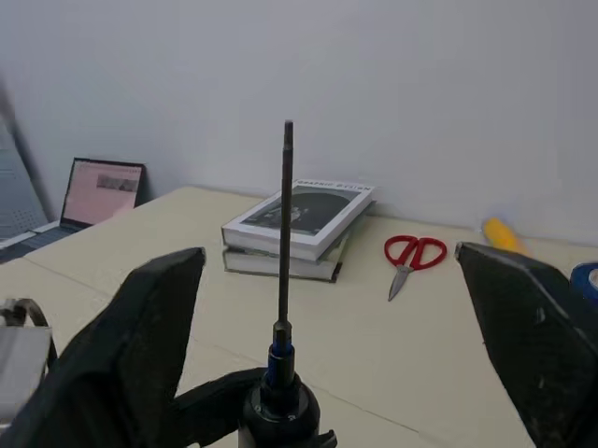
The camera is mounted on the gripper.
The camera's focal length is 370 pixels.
Operator: From this vantage point, how far off is the spot at (391, 308)? Round it.
Robot: 0.44 m.
Operator: At what distance from the camera does the spot at (517, 321) appear? Round it.
Robot: 0.07 m.
Operator: Could you work out the distance between the spot at (519, 158) and the spot at (149, 303)? Round it.
Robot: 0.60 m.
Operator: Find the distance between the spot at (402, 389) and the camera. Round it.
Robot: 0.33 m.
Operator: closer one? the spot at (507, 314) / the spot at (519, 158)
Robot: The spot at (507, 314).
Operator: distance camera the spot at (180, 299)
Round it.
Robot: 0.08 m.
